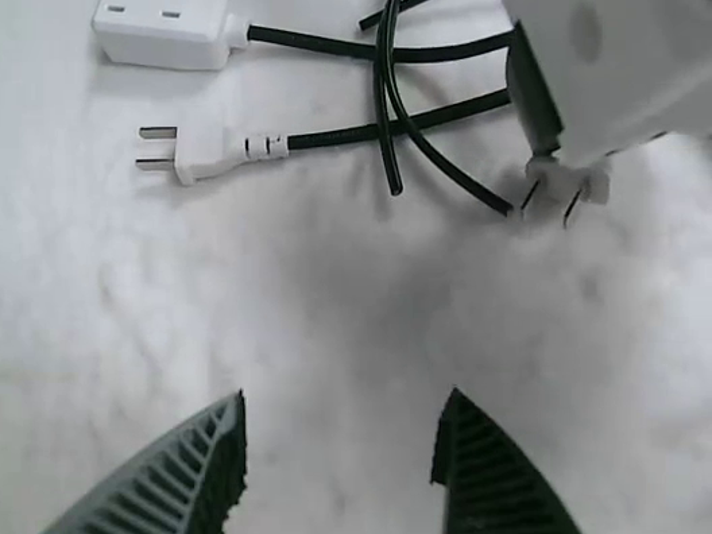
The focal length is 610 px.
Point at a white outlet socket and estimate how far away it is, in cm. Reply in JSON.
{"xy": [161, 7], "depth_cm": 21.8}
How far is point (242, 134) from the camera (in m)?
0.216
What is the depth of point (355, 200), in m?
0.200
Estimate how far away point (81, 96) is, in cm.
24.0
